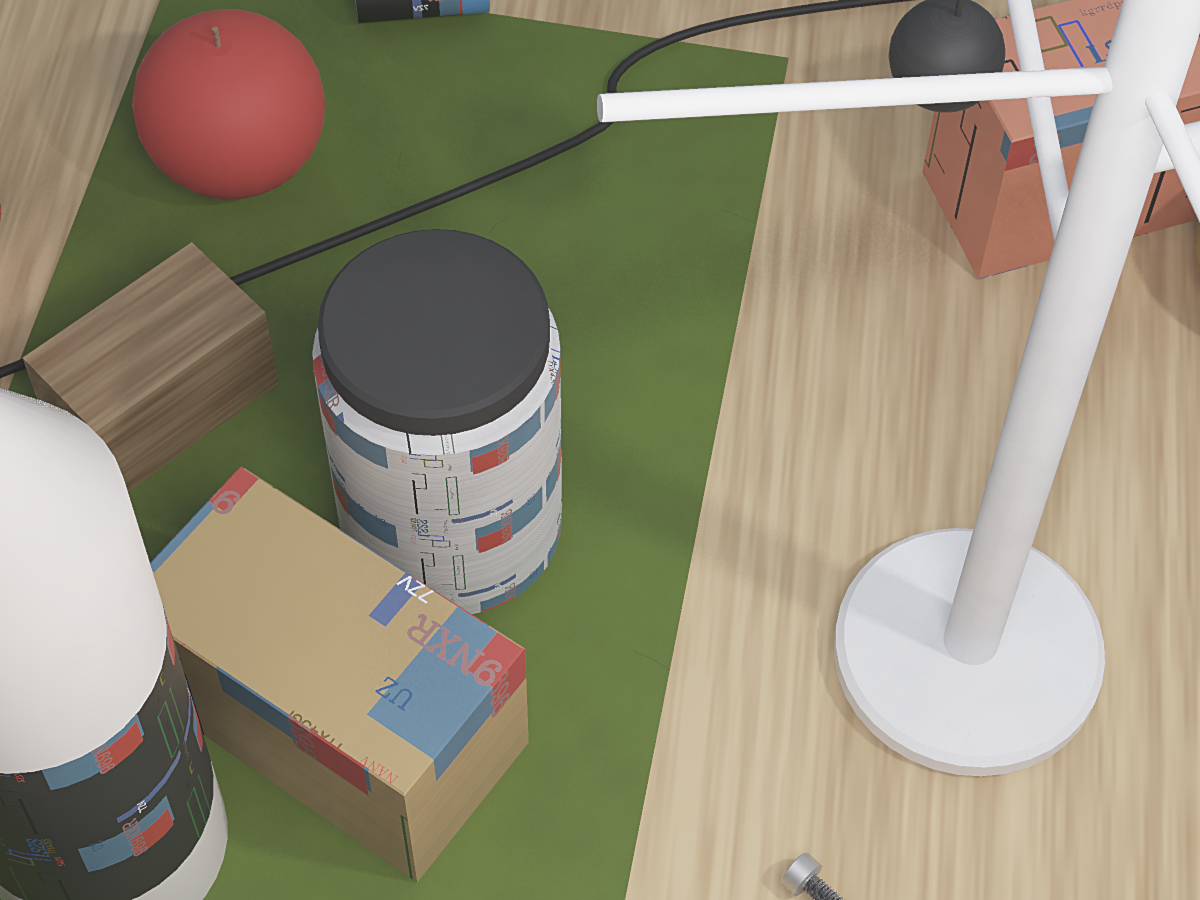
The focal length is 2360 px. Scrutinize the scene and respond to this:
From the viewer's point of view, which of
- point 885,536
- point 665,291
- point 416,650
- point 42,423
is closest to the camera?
point 42,423

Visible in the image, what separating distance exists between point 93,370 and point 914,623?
336mm

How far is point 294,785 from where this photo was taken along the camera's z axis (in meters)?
0.874

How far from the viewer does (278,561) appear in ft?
2.789

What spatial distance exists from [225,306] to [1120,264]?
1.290 feet

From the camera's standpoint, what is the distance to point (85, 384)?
924mm

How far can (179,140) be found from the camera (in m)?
0.986

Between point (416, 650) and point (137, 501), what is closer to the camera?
point (416, 650)

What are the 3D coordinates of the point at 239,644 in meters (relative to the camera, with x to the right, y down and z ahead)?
(-0.127, 0.069, 0.832)

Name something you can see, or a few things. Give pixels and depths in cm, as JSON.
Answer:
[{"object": "block", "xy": [159, 362], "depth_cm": 93.0}]

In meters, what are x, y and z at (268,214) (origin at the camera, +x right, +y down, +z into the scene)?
(-0.145, -0.103, 1.034)

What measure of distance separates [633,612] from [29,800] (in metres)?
0.274

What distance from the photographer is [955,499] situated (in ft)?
3.153

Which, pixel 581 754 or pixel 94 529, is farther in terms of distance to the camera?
pixel 581 754

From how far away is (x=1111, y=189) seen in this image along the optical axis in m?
0.660

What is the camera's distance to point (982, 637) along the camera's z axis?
886mm

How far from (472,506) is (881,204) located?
28.4cm

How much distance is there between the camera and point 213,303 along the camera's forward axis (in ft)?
3.101
